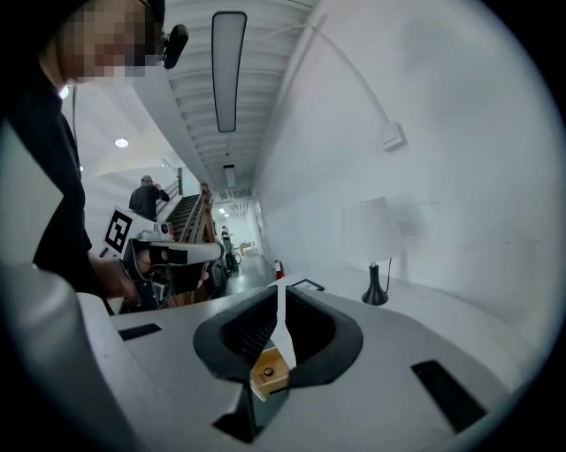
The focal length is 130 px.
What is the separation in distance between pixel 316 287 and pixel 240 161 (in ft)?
9.80

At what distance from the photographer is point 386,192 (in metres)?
0.48

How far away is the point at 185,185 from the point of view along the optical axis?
4.48 m

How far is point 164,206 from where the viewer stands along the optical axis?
2959 mm

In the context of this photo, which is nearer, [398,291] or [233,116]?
[398,291]

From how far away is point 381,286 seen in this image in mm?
443

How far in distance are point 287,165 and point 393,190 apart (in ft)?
3.70

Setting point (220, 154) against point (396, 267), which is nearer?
point (396, 267)

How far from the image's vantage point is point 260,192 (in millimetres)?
3012

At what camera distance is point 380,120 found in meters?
0.40

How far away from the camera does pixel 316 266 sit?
118.7cm

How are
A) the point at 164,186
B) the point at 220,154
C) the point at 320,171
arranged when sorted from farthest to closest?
the point at 164,186, the point at 220,154, the point at 320,171

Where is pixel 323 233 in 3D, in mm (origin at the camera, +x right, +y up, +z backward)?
(318, -89, -1002)

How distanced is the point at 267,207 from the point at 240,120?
5.145 feet

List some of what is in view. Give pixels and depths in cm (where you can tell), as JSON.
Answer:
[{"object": "dark knob", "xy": [267, 372]}, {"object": "thin slit", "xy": [281, 287], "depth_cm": 67.2}]

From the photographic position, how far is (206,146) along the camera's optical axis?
194.4 cm

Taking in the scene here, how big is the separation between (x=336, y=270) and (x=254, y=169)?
3.27m

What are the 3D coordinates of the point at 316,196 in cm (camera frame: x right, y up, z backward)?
(26.4, 19.9, -100.6)
